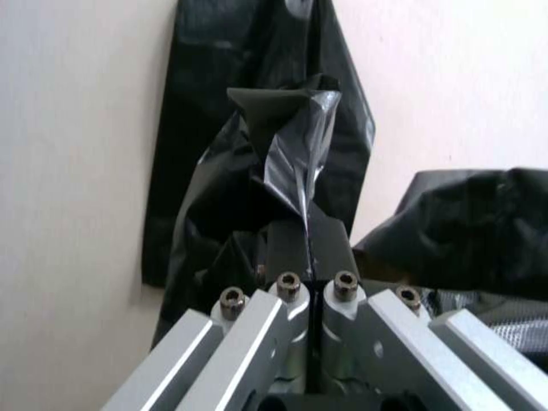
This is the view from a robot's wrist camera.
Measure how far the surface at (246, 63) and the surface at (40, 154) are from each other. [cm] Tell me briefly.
Looks like 24.9 cm.
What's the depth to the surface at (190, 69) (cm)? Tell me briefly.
Close to 33.5 cm.
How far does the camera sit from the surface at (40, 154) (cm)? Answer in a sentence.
The camera is 31.0 cm from the surface at (40, 154).
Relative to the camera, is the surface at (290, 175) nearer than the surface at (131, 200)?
yes
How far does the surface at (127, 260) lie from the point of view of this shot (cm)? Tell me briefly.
Roughly 35.8 cm from the viewpoint.
